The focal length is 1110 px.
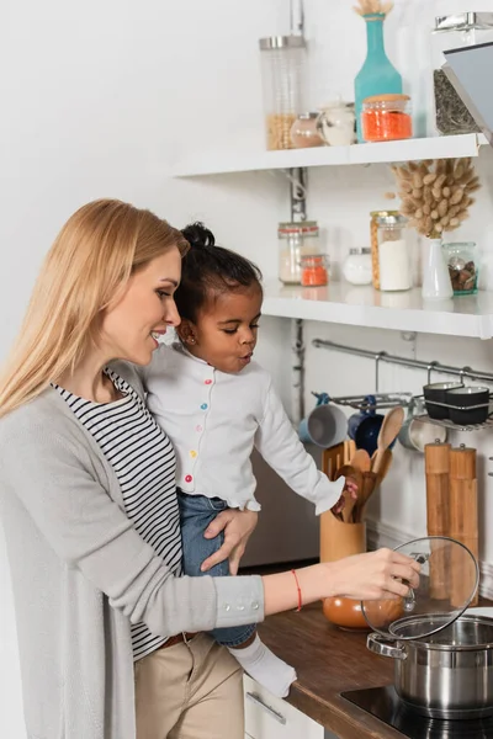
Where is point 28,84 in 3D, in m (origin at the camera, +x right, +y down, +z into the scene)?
(-0.44, -0.57, 2.24)

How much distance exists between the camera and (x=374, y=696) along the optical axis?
1.73 metres

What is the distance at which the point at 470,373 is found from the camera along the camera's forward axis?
206cm

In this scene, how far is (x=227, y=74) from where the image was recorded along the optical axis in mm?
2471

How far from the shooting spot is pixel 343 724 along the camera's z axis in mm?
1673

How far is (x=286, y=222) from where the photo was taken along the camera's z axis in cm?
256

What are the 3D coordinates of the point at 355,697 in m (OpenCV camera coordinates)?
(0.17, 0.51, 1.73)

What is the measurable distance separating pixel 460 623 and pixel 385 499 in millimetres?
650

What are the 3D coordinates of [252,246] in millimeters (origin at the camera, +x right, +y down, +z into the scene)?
(13, -281, 2551)

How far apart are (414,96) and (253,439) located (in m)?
0.82

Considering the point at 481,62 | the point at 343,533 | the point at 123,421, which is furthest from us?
the point at 343,533

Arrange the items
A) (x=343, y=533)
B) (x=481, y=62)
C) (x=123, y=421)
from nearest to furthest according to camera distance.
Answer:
1. (x=481, y=62)
2. (x=123, y=421)
3. (x=343, y=533)

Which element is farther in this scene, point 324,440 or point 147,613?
point 324,440

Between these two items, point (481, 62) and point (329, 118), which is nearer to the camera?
point (481, 62)

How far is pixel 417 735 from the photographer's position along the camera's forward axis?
1.60 m

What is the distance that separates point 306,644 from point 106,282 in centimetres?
89

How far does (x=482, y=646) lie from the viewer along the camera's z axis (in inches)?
63.7

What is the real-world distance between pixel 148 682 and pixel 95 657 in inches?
6.9

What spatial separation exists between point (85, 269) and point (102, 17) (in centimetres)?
110

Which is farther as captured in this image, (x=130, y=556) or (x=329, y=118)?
(x=329, y=118)

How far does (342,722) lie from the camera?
1675 millimetres

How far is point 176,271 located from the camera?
1.48 m

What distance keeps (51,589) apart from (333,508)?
0.79m
